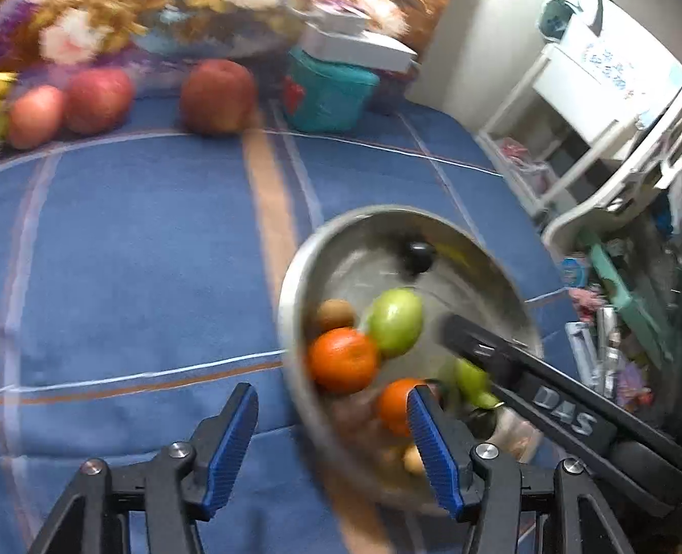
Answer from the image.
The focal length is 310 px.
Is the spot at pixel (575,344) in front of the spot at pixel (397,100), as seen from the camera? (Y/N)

Y

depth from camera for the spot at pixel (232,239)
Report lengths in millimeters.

206 millimetres

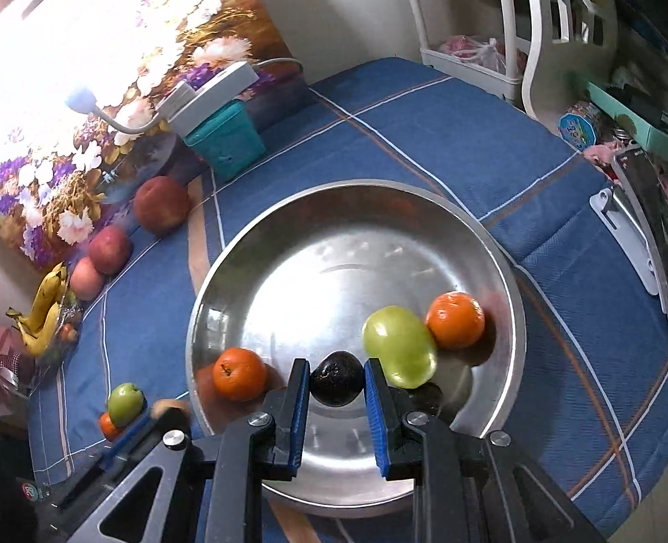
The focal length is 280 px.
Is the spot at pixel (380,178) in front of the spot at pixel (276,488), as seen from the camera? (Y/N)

N

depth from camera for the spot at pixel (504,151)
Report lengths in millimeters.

226 millimetres

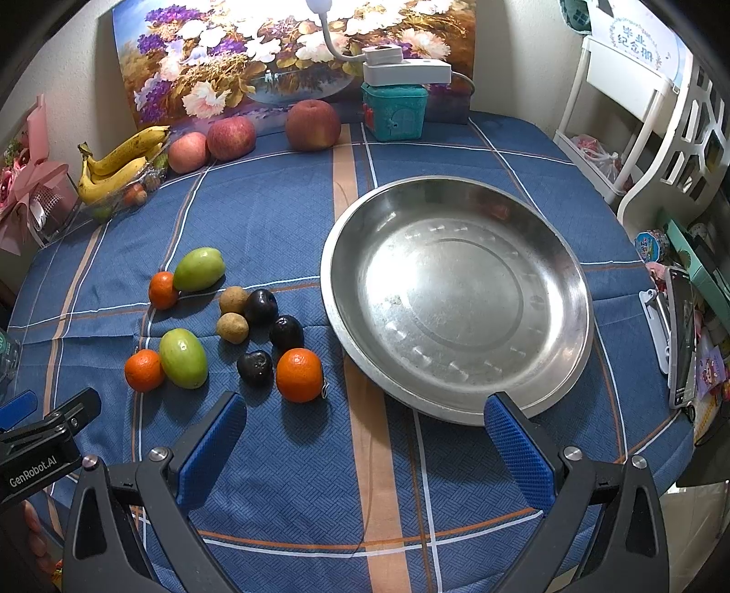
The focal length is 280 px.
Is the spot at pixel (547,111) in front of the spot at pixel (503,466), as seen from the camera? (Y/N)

N

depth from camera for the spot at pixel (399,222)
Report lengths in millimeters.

259 millimetres

